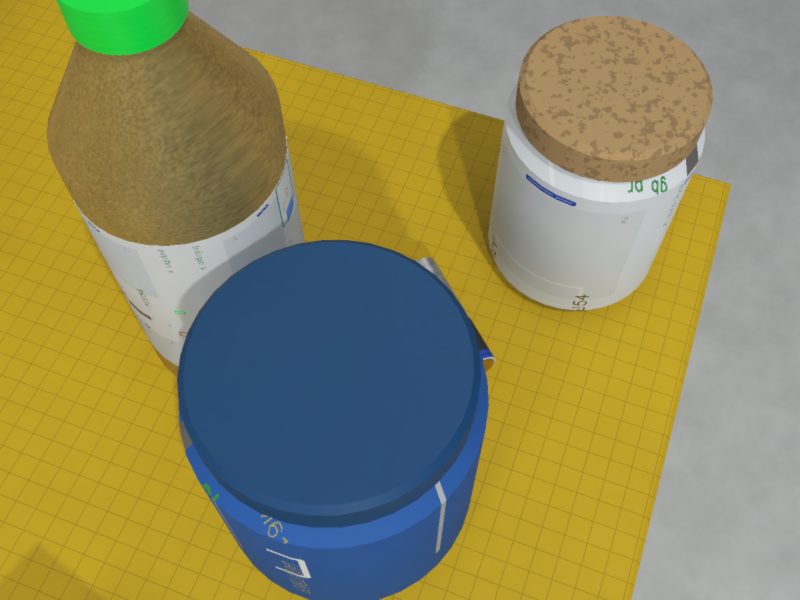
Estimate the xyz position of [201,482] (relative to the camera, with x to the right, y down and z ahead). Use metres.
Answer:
(-0.054, 0.049, 0.244)

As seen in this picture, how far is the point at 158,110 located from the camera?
8.94 inches

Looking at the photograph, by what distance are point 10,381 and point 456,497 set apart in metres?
0.19

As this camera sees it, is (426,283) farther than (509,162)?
No

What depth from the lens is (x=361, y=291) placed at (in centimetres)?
25.0

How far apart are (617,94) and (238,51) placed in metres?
0.12

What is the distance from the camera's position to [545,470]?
327 mm

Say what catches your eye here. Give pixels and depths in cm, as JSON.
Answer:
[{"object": "bottle", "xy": [170, 156], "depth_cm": 23.3}]

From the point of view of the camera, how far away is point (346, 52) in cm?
139.1

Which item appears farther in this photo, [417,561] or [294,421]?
[417,561]

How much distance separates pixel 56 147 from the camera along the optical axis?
24.5 centimetres

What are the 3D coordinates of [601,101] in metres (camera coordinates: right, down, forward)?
(0.064, -0.063, 0.285)

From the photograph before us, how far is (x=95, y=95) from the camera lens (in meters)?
0.23

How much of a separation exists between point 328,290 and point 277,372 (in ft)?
0.09

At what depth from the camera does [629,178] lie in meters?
0.28

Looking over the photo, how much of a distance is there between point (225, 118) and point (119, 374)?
147 mm

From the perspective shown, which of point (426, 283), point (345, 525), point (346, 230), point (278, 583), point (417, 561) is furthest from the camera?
point (346, 230)

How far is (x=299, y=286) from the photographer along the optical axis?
25.1 centimetres
